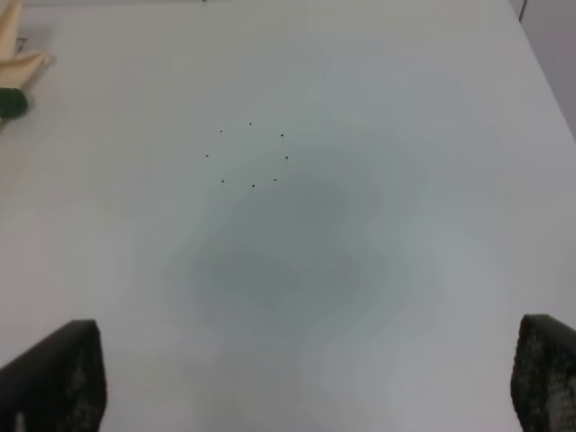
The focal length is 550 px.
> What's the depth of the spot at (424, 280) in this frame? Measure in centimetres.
43.4 centimetres.
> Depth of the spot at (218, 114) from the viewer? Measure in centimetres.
56.1 centimetres.
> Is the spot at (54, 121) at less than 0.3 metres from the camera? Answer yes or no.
No.
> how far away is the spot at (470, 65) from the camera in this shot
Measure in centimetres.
61.0 centimetres.
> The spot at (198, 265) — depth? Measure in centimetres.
44.4 centimetres.
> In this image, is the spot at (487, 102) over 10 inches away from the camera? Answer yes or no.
Yes.
